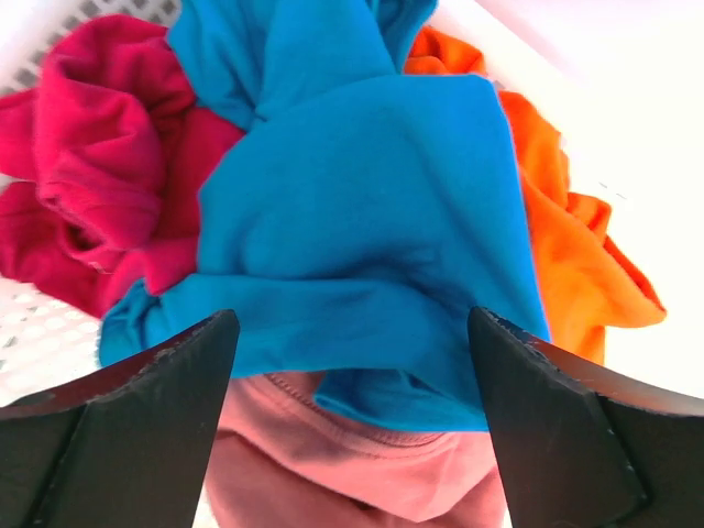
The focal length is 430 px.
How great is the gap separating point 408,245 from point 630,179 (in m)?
0.185

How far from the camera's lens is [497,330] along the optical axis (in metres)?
0.124

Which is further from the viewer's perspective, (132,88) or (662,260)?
(662,260)

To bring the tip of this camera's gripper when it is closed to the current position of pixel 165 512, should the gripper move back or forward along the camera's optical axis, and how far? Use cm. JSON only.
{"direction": "back", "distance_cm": 5.4}

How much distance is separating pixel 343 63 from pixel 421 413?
131mm

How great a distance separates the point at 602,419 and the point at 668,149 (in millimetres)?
236

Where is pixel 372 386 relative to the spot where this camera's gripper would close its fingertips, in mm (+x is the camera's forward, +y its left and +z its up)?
(17, -8, -28)

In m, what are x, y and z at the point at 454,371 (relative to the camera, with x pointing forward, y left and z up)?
(0.146, -0.034, -0.035)

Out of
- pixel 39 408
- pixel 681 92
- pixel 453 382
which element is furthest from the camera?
pixel 681 92

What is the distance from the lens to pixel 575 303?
17.9 centimetres

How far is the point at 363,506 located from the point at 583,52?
0.241 metres

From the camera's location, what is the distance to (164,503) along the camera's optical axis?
0.309ft

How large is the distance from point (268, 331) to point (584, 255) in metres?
0.123

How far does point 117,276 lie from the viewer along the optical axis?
19.7 cm

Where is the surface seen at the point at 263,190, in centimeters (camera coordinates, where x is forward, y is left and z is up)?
(15.4, 3.3, 2.8)

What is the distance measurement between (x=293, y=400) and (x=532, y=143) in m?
0.144

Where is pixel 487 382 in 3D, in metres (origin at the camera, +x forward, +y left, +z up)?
(0.131, -0.040, -0.035)

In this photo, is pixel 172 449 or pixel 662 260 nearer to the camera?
pixel 172 449

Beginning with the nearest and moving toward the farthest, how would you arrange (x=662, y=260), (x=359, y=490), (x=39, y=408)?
(x=39, y=408)
(x=359, y=490)
(x=662, y=260)

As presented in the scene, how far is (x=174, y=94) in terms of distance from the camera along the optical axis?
0.184m

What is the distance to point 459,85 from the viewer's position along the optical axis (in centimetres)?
13.8

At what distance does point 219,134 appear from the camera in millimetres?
188

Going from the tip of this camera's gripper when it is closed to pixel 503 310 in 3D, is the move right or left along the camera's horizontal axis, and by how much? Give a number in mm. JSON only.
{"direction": "right", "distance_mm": 50}

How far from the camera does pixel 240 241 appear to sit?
0.521 feet

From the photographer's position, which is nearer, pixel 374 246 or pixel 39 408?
pixel 39 408

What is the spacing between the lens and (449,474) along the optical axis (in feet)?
0.607

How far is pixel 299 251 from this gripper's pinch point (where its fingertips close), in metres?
0.029
